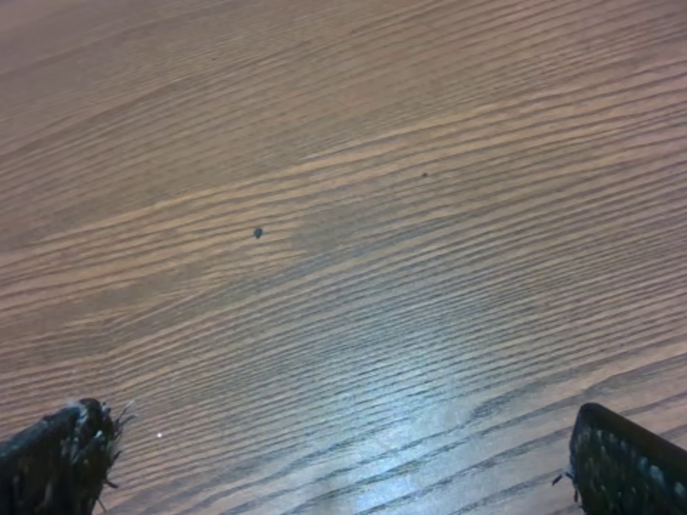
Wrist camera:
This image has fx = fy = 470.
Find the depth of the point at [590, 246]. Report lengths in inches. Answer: Around 8.6 in.
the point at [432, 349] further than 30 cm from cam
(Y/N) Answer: N.
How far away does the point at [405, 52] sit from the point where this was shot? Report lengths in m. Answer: Around 0.319 m.
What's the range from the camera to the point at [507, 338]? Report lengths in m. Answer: Around 0.203 m.
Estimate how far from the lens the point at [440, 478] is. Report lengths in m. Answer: Around 0.180 m.
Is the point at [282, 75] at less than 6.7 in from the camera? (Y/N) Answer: N.
